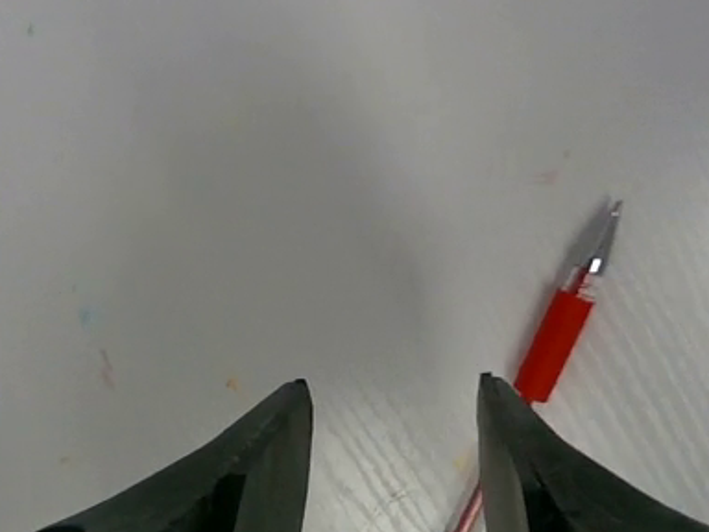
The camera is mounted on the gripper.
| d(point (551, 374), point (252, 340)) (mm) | 84 |
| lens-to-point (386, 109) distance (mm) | 191 |
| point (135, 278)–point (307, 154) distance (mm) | 64 |
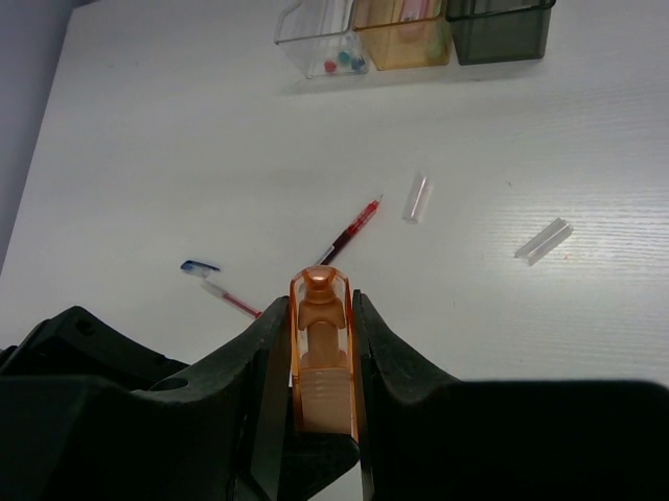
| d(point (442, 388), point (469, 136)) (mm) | 365 |
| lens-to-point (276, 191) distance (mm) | 431 |
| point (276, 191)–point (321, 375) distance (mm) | 307 |
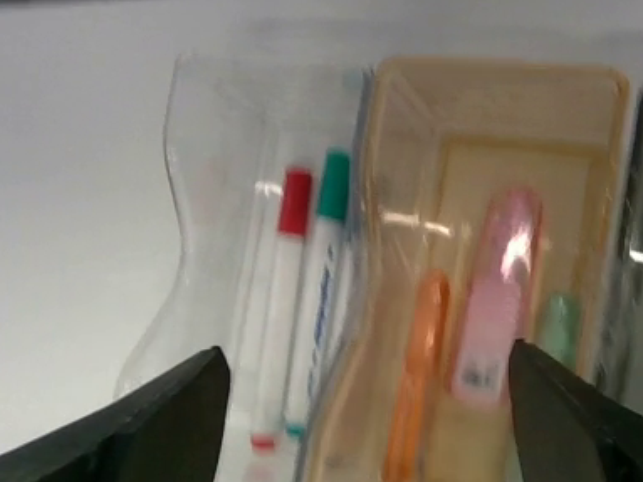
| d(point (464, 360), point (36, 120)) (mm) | 264 |
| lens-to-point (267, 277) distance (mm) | 298 |
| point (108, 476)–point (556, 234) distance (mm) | 203 |
